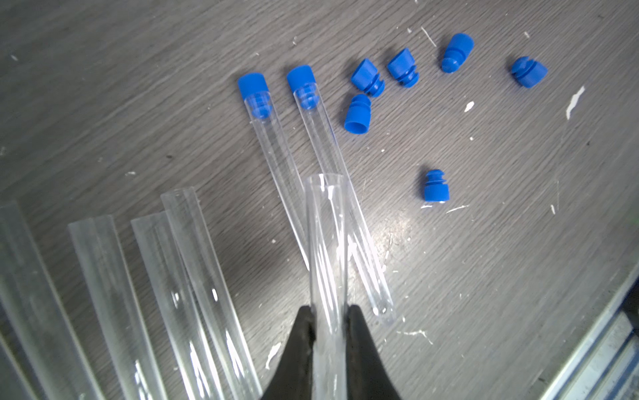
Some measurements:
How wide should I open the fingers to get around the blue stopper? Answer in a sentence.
Measured across, the blue stopper comes to 1.5 centimeters.
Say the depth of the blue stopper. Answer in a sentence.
The estimated depth of the blue stopper from the camera is 12.3 centimeters.
